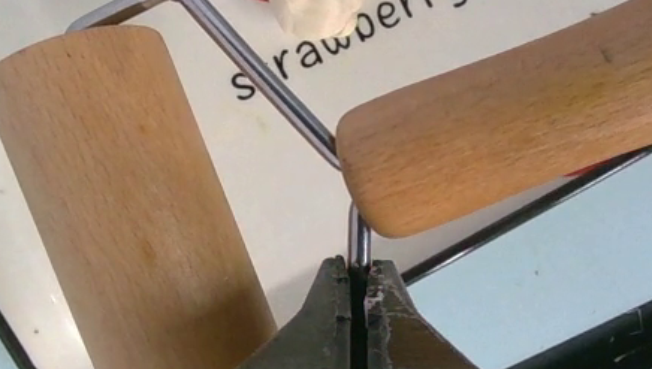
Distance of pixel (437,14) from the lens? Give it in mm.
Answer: 274 mm
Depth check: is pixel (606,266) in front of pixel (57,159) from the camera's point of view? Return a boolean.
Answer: False
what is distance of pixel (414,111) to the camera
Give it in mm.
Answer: 117 mm
